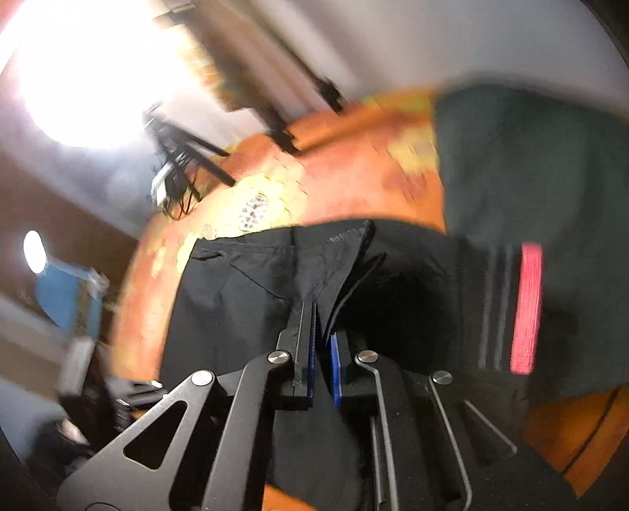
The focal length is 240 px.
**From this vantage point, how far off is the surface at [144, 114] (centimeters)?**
About 25.0 cm from the camera.

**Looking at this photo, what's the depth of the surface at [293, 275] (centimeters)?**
Its depth is about 19.8 cm.

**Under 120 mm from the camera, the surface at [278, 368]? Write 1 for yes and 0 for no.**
1

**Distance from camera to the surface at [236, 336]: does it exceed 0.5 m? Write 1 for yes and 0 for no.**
0

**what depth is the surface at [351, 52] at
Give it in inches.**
That's 8.5 in.

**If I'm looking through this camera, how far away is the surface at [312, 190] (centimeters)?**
26.8 cm.

